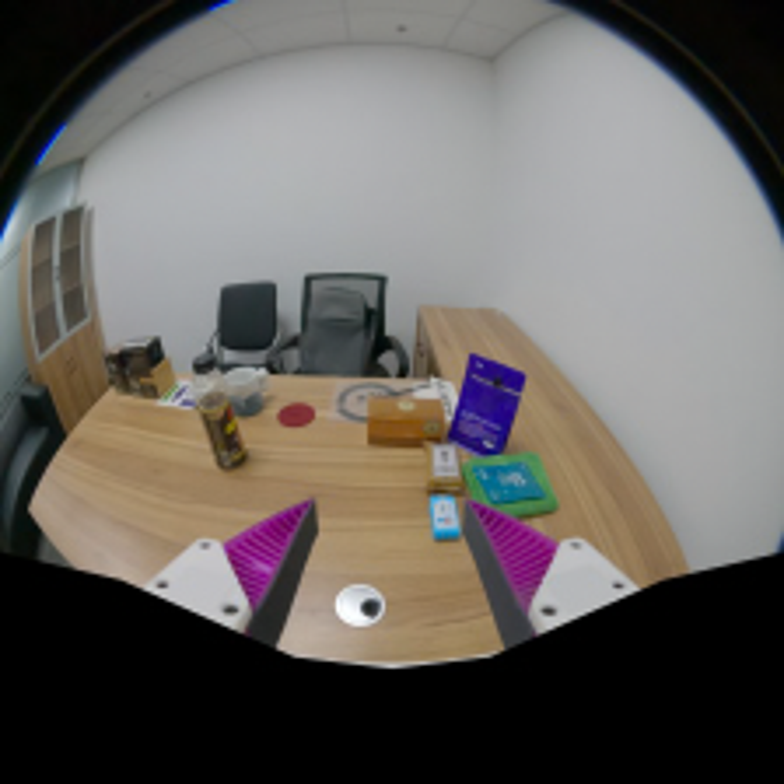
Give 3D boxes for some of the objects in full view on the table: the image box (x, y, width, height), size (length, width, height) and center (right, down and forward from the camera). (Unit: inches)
blue and white box: [430, 494, 32, 45], [3.1, 1.8, 0.9], [3.4, 8.2, 18.5] in
brown small box: [424, 441, 42, 53], [4.5, 2.7, 1.4], [3.7, 5.6, 22.1] in

